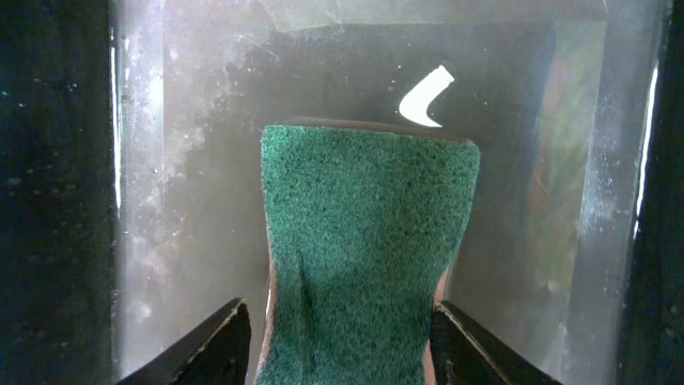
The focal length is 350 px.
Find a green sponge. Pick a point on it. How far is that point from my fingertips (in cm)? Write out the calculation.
Where the fingertips would meet: pixel (338, 318), depth ≈ 9.5 cm
Green sponge: pixel (369, 190), depth ≈ 8.6 cm
Forward = object depth - fingertip depth = 8.6 - 9.5 = -0.9 cm
Right of the fingertips ≈ 0.8 cm
Down from the fingertips ≈ -3.5 cm
Total distance = √(forward² + right² + down²) = √((-0.9)² + 0.8² + (-3.5)²) = 3.7 cm
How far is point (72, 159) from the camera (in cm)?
10.7
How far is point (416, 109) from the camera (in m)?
0.11
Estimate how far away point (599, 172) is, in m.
0.11
